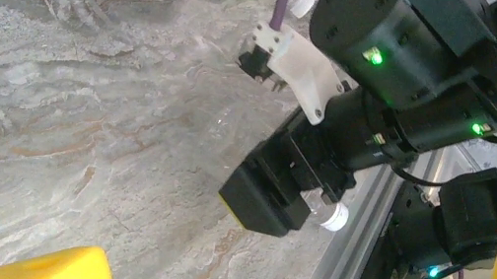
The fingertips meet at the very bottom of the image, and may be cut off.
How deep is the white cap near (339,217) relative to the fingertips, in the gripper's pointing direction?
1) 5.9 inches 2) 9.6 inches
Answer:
2
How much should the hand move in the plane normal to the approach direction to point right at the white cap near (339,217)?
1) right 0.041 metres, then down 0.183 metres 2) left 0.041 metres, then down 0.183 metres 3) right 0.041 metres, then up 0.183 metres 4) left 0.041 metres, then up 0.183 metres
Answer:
1
